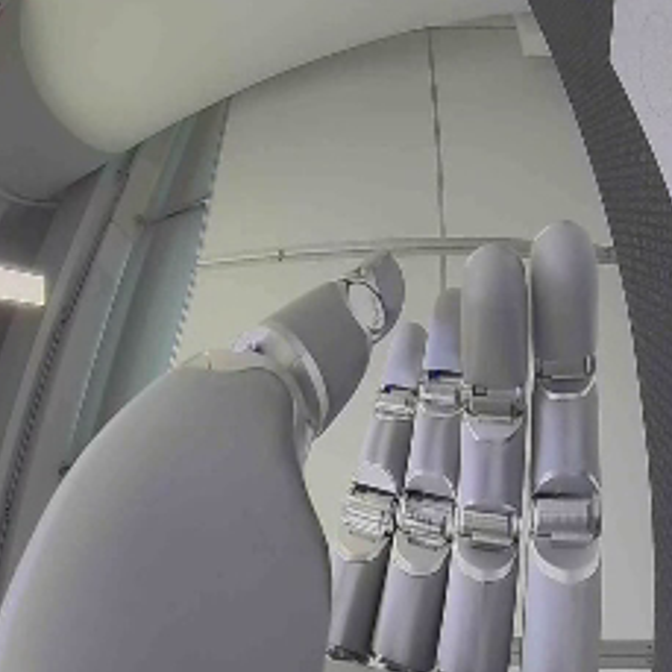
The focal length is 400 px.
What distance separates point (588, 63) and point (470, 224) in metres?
0.80

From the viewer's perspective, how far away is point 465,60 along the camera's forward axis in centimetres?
143.4

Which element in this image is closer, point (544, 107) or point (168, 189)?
point (544, 107)

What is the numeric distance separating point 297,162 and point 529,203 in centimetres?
79.5

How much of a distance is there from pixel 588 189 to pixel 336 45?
888 mm

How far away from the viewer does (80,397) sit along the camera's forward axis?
55.19 inches

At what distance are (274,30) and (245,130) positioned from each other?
46.4 centimetres

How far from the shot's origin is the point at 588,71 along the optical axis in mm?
360

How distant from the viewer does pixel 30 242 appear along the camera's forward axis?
154.8 cm

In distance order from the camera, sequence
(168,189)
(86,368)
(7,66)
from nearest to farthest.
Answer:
1. (7,66)
2. (86,368)
3. (168,189)

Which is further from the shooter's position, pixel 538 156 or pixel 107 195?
pixel 107 195

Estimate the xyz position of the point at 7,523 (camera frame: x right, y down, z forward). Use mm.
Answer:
(-1095, 458, 974)

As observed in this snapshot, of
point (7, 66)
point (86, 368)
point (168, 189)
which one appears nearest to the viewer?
point (7, 66)

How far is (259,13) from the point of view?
1.16 metres

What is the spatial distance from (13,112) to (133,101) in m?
0.49

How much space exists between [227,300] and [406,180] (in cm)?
65.2

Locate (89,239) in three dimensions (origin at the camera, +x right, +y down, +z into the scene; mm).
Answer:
(-1104, -396, 1608)

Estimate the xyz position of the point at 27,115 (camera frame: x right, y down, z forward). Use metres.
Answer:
(-1.144, -0.744, 1.201)

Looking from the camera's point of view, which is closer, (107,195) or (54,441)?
(54,441)

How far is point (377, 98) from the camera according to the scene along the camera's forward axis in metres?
1.47

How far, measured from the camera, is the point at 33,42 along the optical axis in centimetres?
101.1

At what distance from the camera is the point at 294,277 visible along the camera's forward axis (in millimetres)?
1235

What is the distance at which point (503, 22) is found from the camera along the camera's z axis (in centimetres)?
142.8
